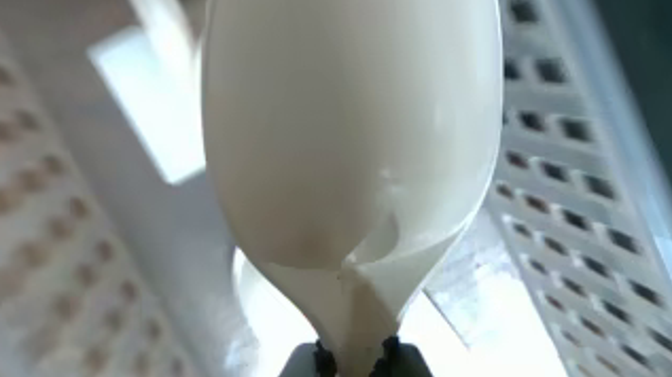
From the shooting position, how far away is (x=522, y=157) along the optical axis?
17.7cm

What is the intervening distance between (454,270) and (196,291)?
0.270ft

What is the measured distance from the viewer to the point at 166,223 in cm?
21.0

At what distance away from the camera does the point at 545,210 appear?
180 millimetres

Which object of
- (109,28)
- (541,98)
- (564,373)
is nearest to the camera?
(541,98)

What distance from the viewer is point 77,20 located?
0.640 ft

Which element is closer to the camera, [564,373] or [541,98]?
[541,98]

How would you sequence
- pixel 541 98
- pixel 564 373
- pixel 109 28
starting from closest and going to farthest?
1. pixel 541 98
2. pixel 109 28
3. pixel 564 373

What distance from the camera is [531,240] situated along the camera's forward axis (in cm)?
20.4

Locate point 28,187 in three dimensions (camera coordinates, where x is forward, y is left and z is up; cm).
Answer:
(20.2, 9.0, 0.1)

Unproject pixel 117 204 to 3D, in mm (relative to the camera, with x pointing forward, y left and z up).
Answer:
(207, 65, -4)

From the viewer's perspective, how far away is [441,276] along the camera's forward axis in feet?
0.738

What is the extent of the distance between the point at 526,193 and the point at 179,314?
111mm

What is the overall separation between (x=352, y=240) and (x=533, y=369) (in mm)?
168

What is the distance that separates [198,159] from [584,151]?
0.373ft

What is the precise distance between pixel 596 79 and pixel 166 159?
12.7cm

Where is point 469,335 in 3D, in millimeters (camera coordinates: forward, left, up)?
(231, -44, -48)

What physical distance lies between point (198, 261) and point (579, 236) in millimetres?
112

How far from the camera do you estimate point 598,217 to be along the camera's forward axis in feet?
0.500

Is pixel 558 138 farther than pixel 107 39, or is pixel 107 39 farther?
pixel 107 39

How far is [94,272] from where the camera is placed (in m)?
0.202

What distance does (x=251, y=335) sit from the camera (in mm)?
220
